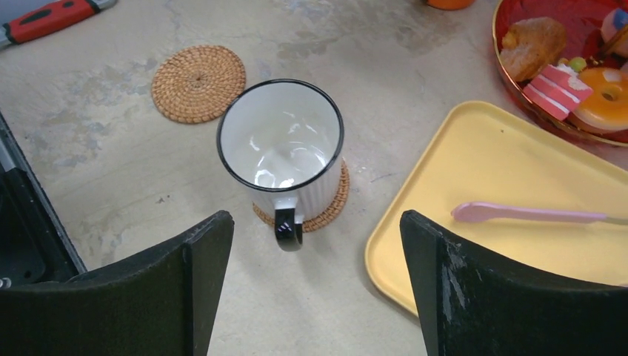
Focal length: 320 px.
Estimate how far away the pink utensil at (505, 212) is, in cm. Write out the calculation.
Actual size ≈ 13.0 cm
Opposite edges: (452, 211), (604, 214)
Apparent size = √((604 - 452)² + (214 - 211)²) = 152 px
Distance = focal length × actual size / apparent size = 320 × 13.0 / 152 = 27.4 cm
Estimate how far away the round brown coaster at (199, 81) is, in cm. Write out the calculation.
Actual size ≈ 10.8 cm
Opposite edges: (165, 116), (230, 50)
Apparent size = √((230 - 165)² + (116 - 50)²) = 93 px
Distance = focal length × actual size / apparent size = 320 × 10.8 / 93 = 37.2 cm
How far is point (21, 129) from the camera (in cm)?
35.4
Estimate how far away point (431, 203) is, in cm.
30.4
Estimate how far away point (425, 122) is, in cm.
33.9
